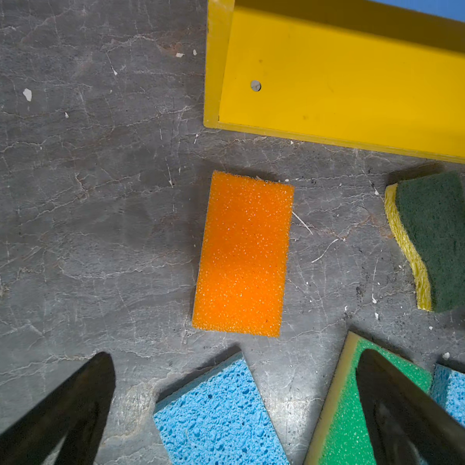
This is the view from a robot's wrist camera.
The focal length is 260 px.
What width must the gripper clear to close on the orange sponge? 6.8 cm
